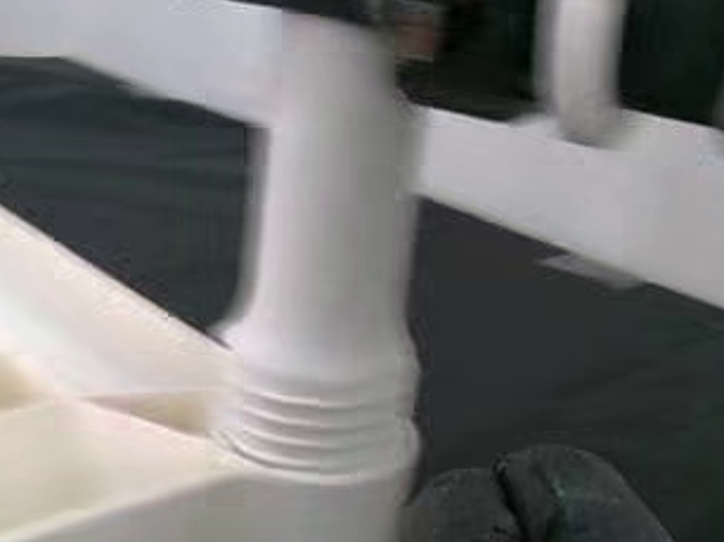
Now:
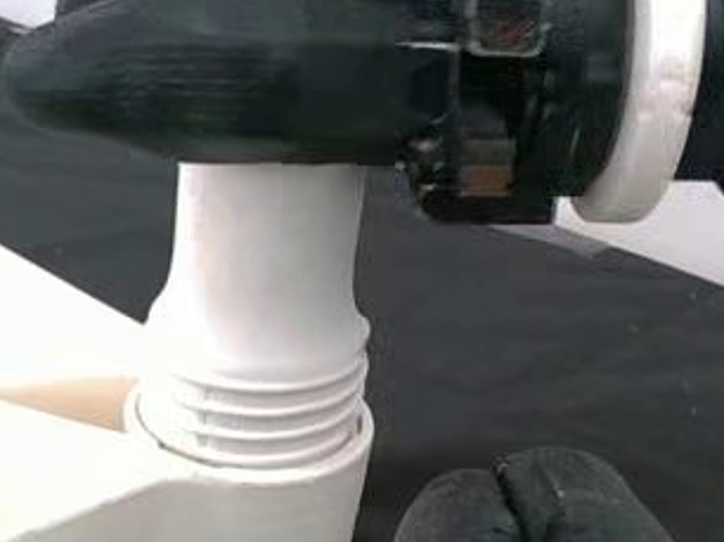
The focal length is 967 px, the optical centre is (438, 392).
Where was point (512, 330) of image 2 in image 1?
[544, 352]
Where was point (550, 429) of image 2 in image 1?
[566, 435]
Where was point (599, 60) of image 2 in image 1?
moved
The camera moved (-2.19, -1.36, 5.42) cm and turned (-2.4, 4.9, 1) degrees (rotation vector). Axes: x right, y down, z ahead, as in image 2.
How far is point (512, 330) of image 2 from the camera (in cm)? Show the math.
In image 1: (544, 352)
Lens distortion: small
Without the rotation = (544, 352) rotated by (2.4, -4.9, -1) degrees = (460, 311)
Disparity in x = 460 - 512 = -52 px
Pixels from centre = 460 - 438 = 22 px
Depth = (focal length × move right - pixels from centre × move ahead) / disparity = (967 × (-2.19) - 22 × 5.42) / (-52) = (-2117.73 - 119.24) / (-52) = -2236.97 / (-52) = 43.0 cm
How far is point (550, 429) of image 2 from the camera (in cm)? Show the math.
In image 1: (566, 435)
Lens distortion: small
Without the rotation = (566, 435) rotated by (2.4, -4.9, -1) degrees = (483, 393)
Disparity in x = 483 - 550 = -67 px
Pixels from centre = 483 - 438 = 45 px
Depth = (focal length × move right - pixels from centre × move ahead) / disparity = (967 × (-2.19) - 45 × 5.42) / (-67) = (-2117.73 - 243.9) / (-67) = -2361.63 / (-67) = 35.2 cm
